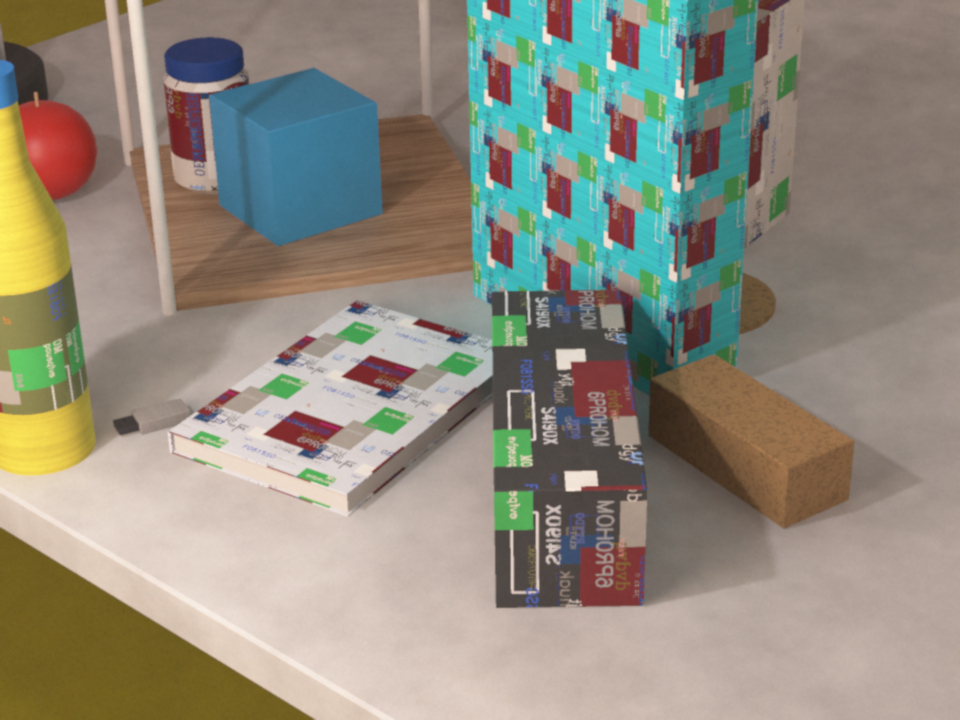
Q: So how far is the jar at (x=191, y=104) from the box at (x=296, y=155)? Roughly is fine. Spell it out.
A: eleven centimetres
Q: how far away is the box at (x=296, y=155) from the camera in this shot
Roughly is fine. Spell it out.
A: one hundred twenty-seven centimetres
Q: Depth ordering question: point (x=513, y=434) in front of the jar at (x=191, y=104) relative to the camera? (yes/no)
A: yes
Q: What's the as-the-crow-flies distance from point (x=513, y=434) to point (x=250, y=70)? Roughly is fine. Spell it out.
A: seventy-four centimetres
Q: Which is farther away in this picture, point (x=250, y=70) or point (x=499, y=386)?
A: point (x=250, y=70)
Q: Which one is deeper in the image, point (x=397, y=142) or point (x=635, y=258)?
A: point (x=397, y=142)
